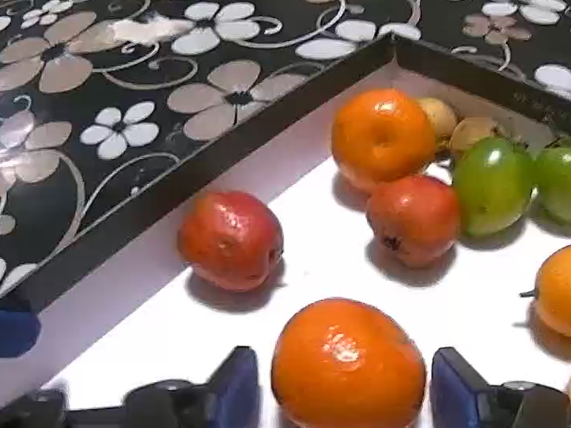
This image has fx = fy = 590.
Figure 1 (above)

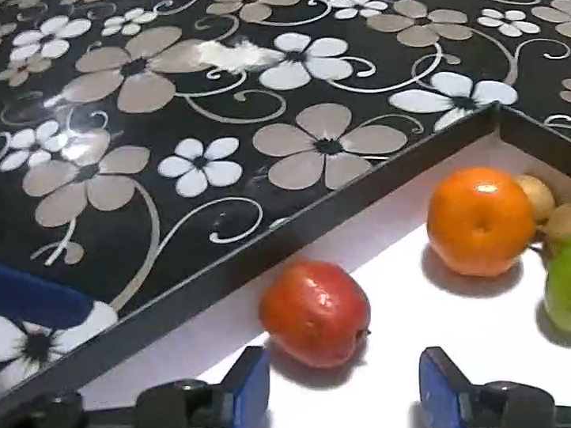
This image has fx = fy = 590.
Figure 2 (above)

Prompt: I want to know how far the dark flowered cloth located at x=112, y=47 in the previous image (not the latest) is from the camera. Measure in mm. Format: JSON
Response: {"answer_mm": 342}

